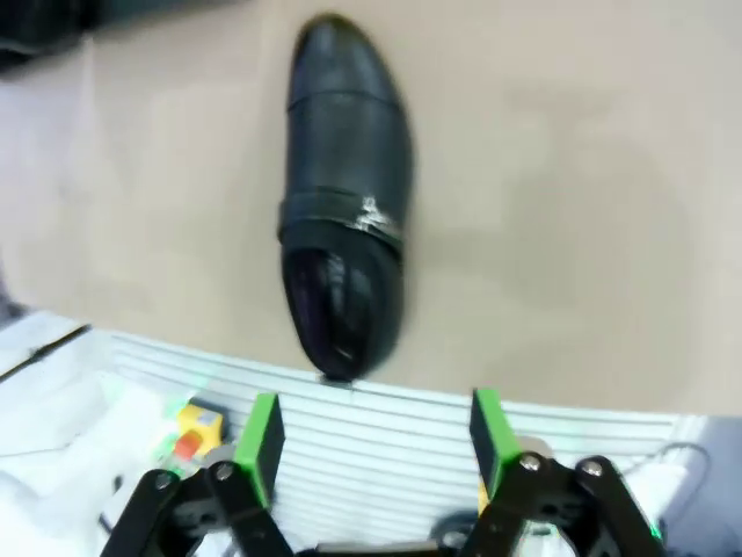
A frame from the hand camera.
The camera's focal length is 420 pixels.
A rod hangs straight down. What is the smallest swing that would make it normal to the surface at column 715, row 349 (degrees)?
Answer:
0 deg
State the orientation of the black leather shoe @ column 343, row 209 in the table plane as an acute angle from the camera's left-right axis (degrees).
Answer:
83 deg
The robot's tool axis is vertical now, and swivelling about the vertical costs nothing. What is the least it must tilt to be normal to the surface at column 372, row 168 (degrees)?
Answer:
47 deg
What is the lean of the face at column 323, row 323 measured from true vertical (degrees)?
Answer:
86 deg
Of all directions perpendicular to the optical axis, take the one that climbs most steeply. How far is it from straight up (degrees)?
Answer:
65 deg
